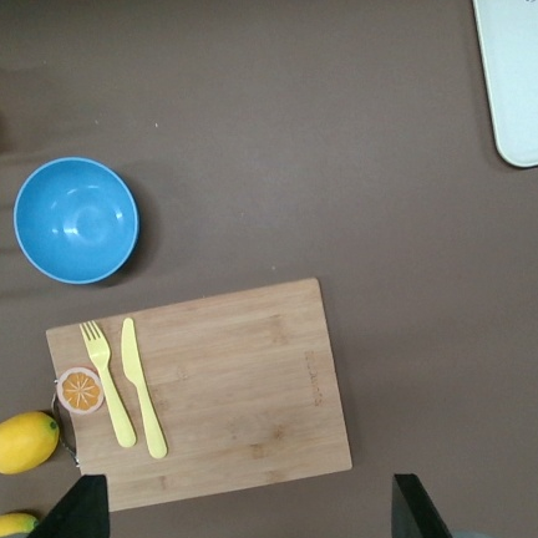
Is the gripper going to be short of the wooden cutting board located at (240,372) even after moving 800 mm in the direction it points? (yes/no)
no
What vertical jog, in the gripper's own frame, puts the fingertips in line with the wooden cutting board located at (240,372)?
Move 58 mm down.
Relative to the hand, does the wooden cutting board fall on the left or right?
Pretty sure it's left.
